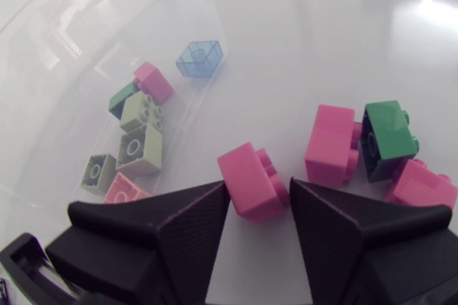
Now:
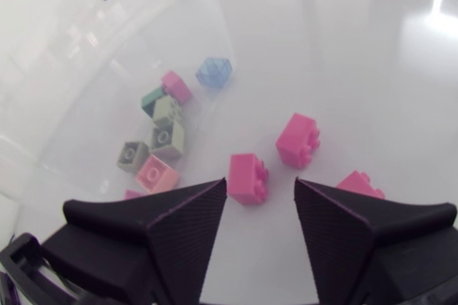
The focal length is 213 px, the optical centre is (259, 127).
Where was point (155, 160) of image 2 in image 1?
[122, 180]
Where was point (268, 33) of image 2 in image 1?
[265, 13]
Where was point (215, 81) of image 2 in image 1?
[201, 69]
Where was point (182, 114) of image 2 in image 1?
[160, 116]
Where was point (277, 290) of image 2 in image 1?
out of view
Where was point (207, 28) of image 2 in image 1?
[192, 16]
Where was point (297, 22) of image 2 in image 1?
[297, 0]
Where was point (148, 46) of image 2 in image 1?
[128, 43]
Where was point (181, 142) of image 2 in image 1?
[158, 152]
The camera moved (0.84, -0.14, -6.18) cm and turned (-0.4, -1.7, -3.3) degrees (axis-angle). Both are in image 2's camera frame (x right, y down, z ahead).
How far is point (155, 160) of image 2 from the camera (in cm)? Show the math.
In image 1: (122, 180)
Lens distortion: too large to triangulate
Depth ≈ 18.6 cm
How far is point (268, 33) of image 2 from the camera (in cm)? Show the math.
In image 1: (265, 13)
Lens distortion: too large to triangulate
Depth ≈ 29.9 cm
